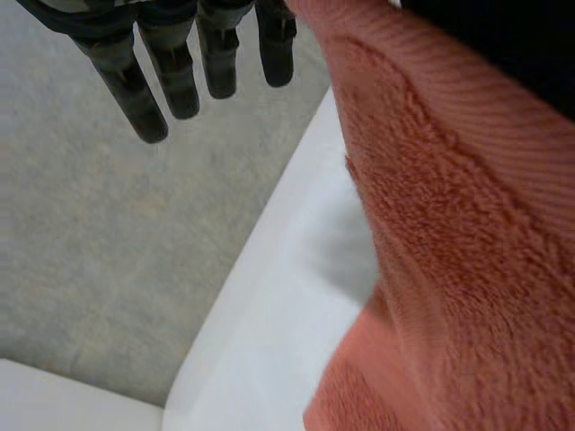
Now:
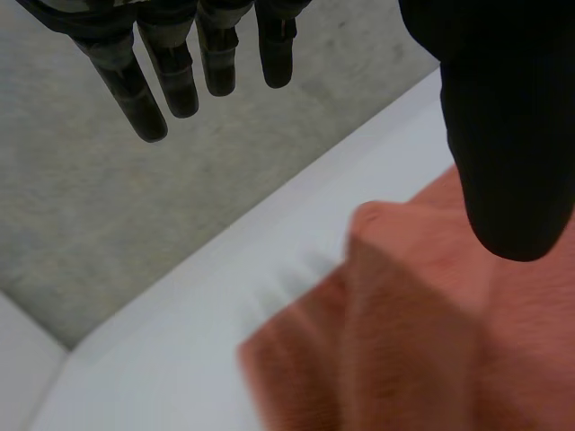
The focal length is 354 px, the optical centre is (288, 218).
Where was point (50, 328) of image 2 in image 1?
[134, 390]
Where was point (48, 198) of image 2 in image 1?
[65, 262]
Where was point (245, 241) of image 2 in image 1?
[292, 212]
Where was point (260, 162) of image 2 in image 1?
[266, 121]
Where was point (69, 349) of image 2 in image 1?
[162, 406]
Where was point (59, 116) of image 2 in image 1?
[32, 170]
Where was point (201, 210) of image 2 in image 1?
[228, 203]
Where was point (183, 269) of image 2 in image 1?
[238, 274]
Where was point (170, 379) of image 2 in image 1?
[283, 416]
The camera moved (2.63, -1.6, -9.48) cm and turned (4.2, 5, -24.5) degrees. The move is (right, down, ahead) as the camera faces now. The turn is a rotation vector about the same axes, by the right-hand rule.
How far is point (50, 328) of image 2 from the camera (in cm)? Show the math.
Same point in image 1: (134, 390)
Lens distortion: small
Corrected for the turn = (134, 390) rotated by (-4.2, -5, 24.5) degrees = (21, 338)
Shift in x = 21 - 50 = -29 px
Pixels from centre = 21 - 288 = -267 px
Depth = (focal length * move right - pixels from centre * move ahead) / shift = (354 * 2.63 - (-267) * (-9.48)) / (-29) = (931.02 - 2531.16) / (-29) = -1600.14 / (-29) = 55.2 cm
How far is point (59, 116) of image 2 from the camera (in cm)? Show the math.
Same point in image 1: (32, 170)
Lens distortion: small
Corrected for the turn = (32, 170) rotated by (-4.2, -5, 24.5) degrees = (29, 80)
Shift in y = 80 - 116 = -36 px
Pixels from centre = 80 - 218 = -138 px
Depth = (focal length * move down - pixels from centre * move ahead) / shift = (354 * (-1.6) - (-138) * (-9.48)) / (-36) = (-566.4 - 1308.24) / (-36) = -1874.64 / (-36) = 52.1 cm
